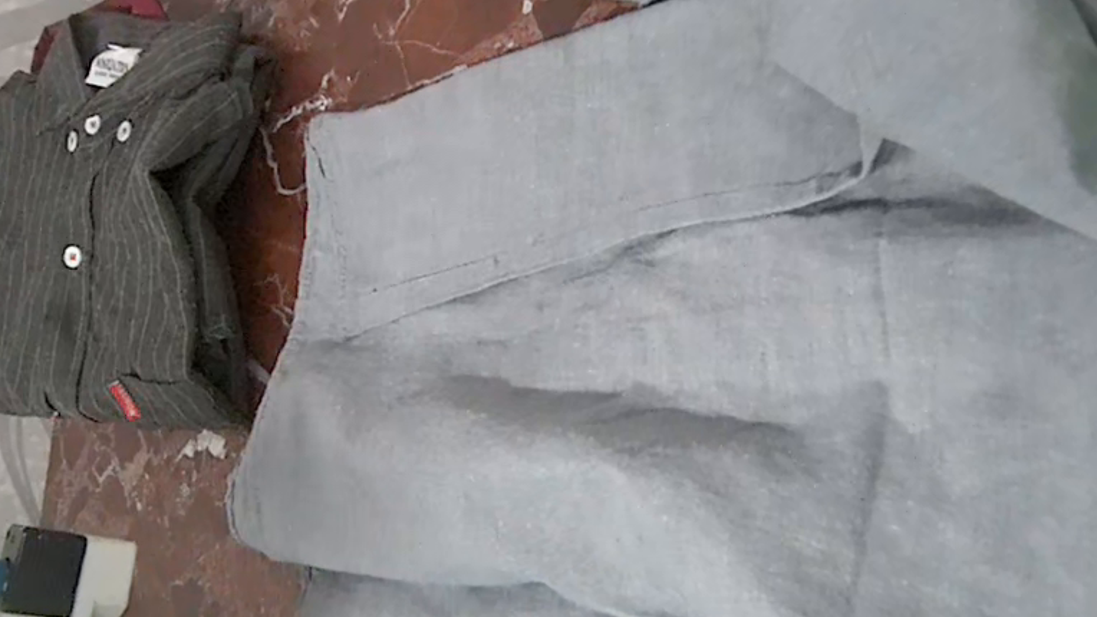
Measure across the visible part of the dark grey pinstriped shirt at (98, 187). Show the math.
Real size ≈ 24.8 cm
Opposite edges: (82, 416), (111, 13)
Size in pixels = √((111 - 82)² + (416 - 13)²) = 404 px
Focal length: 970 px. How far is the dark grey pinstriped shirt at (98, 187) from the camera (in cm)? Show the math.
Distance = focal length · real size / size in pixels = 970 · 24.8 / 404 = 59.5 cm
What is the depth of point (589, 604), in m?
0.354
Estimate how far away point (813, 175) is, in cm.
32.4
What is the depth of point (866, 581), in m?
0.278
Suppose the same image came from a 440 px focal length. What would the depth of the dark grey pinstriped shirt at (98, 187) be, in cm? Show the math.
Distance = focal length · real size / size in pixels = 440 · 24.8 / 404 = 27.0 cm
